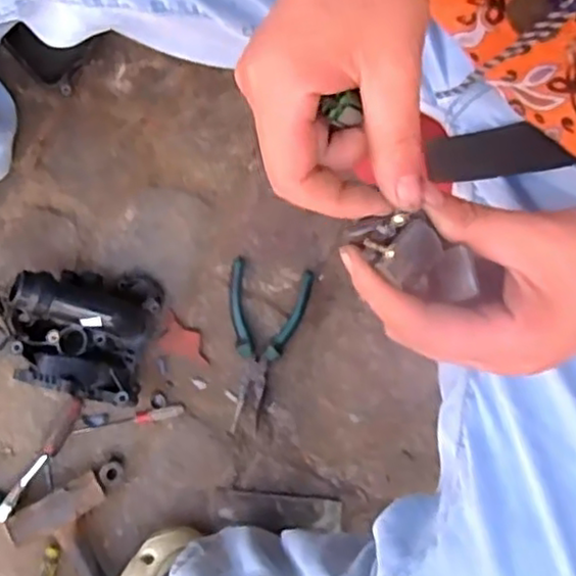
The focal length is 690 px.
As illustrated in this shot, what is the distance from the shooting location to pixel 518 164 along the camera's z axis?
433mm

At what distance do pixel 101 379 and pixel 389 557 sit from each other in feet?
1.213

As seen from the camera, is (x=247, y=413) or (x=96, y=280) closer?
(x=96, y=280)

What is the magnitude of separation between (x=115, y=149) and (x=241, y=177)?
0.472ft

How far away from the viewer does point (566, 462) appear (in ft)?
1.226

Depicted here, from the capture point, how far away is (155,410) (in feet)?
2.472

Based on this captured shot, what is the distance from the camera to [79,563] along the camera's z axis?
2.314 feet

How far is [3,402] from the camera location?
28.69 inches

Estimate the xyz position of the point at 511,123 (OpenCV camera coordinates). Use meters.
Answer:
(0.135, -0.102, 0.435)

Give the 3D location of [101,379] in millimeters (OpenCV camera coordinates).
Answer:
(-188, 90, 686)

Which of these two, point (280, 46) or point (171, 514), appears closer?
point (280, 46)

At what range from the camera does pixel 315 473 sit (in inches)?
30.90

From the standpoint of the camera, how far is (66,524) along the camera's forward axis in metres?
0.706

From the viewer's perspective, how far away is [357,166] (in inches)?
11.69

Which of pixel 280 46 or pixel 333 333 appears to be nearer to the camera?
pixel 280 46

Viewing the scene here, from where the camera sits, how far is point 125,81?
0.741m

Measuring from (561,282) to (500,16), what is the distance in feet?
0.528

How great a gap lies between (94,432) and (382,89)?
1.906ft

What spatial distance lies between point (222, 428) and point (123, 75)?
0.405m

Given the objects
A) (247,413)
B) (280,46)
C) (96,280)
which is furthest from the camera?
(247,413)

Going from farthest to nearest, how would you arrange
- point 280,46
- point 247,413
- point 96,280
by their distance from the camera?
point 247,413, point 96,280, point 280,46

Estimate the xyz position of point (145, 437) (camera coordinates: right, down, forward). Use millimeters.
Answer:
(-156, 160, 753)

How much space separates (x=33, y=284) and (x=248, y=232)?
238mm
